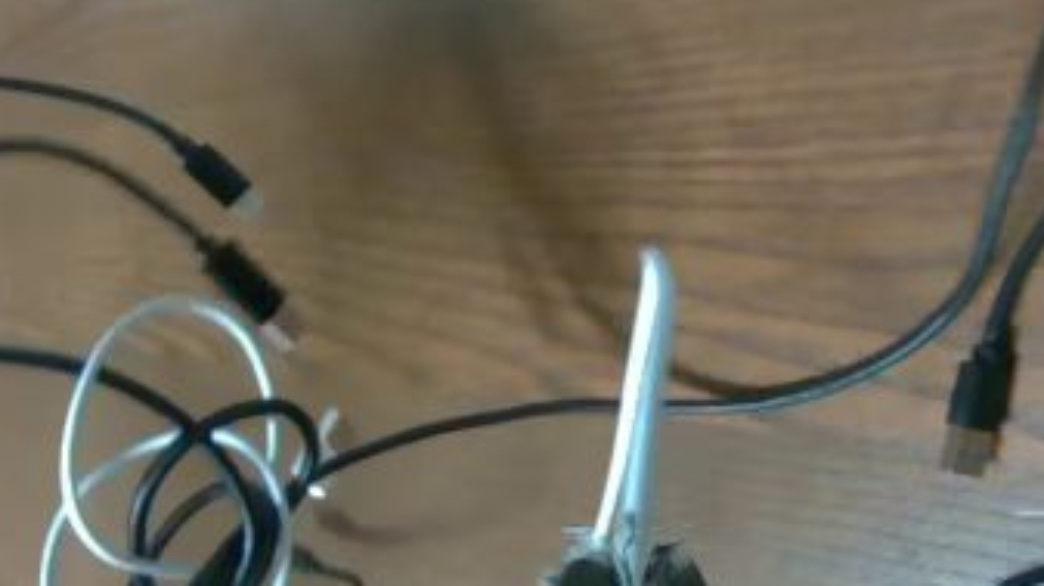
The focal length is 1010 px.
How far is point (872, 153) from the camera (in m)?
0.296
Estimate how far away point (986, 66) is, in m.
0.275
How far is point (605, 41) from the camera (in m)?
0.367
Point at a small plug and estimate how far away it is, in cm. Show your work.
Pixel: (977, 407)
Endpoints: (968, 475), (990, 341)
Size in the image = √((990 − 968)² + (475 − 341)²) = 136 px
Real size ≈ 3.7 cm
Depth = focal length × real size ÷ size in the image = 1010 × 3.7 ÷ 136 = 27.5 cm
